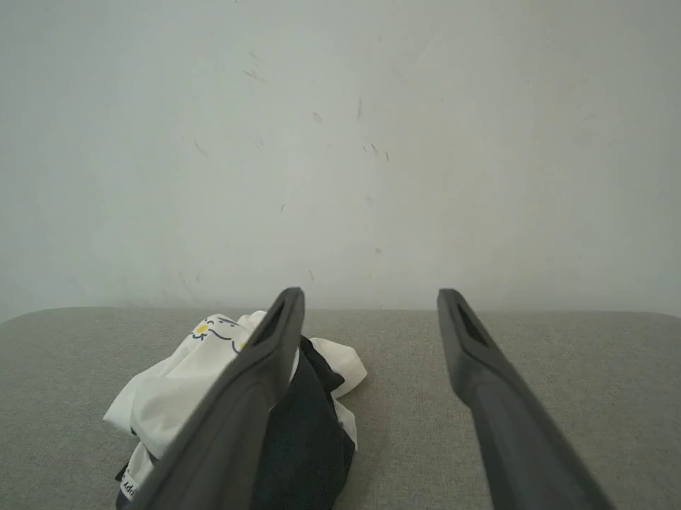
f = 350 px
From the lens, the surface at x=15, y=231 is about 76.3 cm away.
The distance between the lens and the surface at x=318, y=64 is 48.3 cm.
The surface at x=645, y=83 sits 39.1 cm from the camera.
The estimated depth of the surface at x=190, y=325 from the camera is 50.6 cm.
